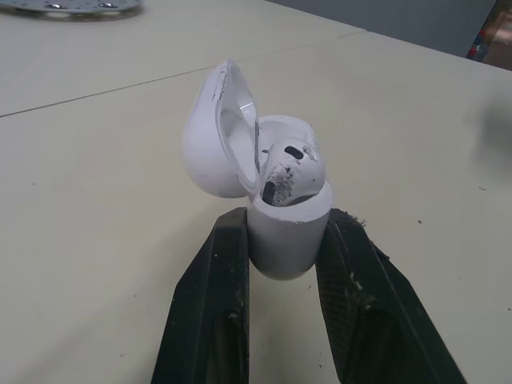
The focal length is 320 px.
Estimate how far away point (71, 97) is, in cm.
22.9
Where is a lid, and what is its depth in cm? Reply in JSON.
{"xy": [221, 134], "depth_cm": 6.7}
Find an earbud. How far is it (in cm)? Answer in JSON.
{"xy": [294, 174], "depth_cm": 7.1}
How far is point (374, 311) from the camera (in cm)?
6.0
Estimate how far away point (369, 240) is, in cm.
7.1
